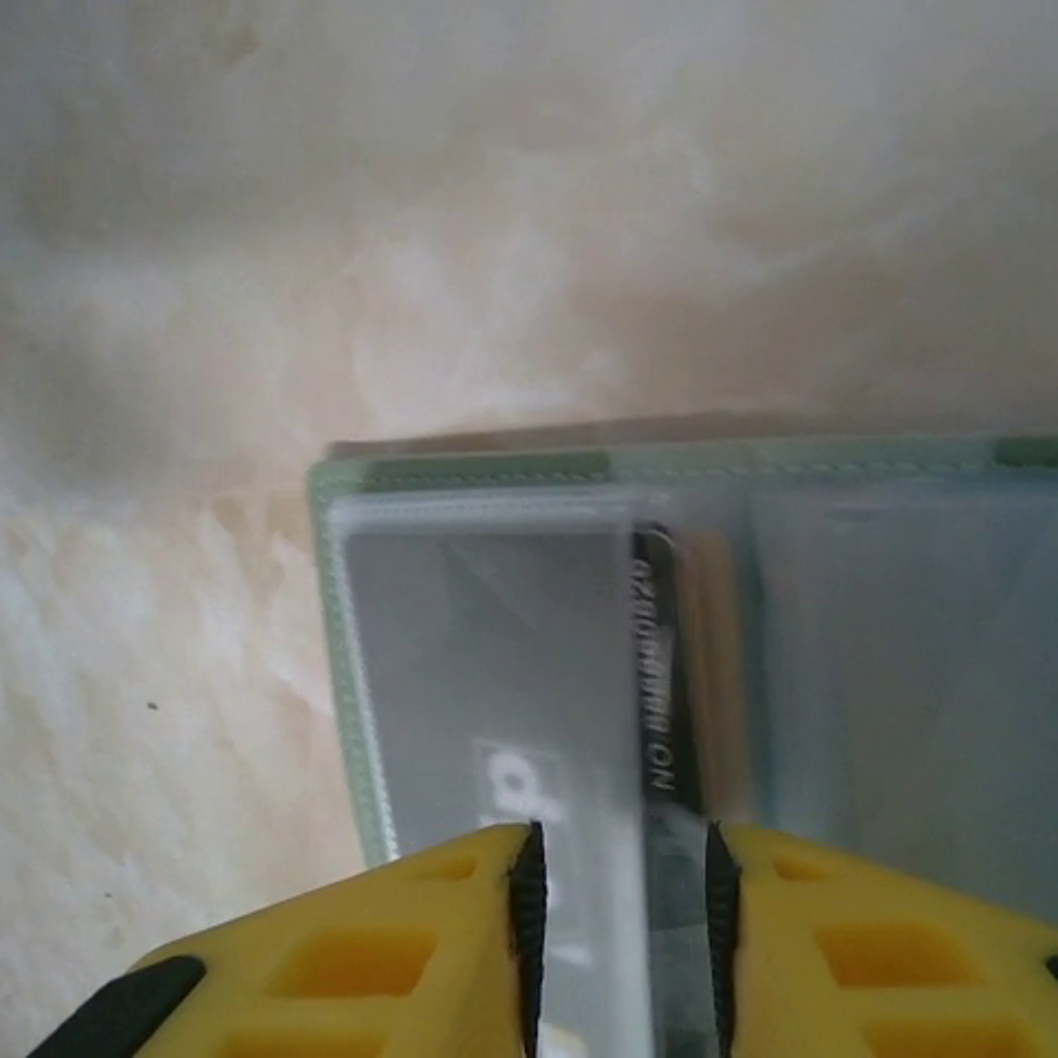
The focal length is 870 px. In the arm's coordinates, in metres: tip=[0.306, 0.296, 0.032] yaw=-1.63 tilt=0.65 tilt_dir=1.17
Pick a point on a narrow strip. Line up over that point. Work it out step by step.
Narrow strip: pixel (657, 664)
Where the gripper would land: (682, 818)
Gap right in the image ~ -0.004 m
Gap up in the image ~ 0.019 m
Image right, in the arm's axes = (cos(yaw), sin(yaw)) = (cos(-1.63), sin(-1.63)) = (-0.059, -0.998)
Image up, in the arm's axes = (-sin(yaw), cos(yaw)) = (0.998, -0.059)
Move = gap right * image right + gap up * image up = -0.004 * (-0.059, -0.998) + 0.019 * (0.998, -0.059) = (0.019, 0.003) m
Goal = tip + move = (0.306, 0.296) + (0.019, 0.003) = (0.325, 0.299) m
Distance to move = sqrt(0.019**2 + 0.003**2) = 0.019 m
Lined up to begin with (within 0.02 m)? 0.019 < 0.02, so yes
